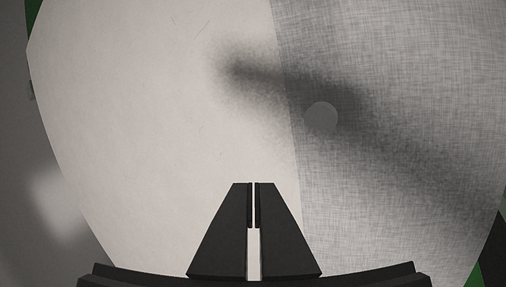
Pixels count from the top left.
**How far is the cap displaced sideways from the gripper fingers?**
5.8 cm to the right

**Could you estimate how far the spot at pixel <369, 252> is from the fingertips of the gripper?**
21.3 cm

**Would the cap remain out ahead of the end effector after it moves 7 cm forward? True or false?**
true

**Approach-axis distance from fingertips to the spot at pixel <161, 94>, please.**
18.4 cm

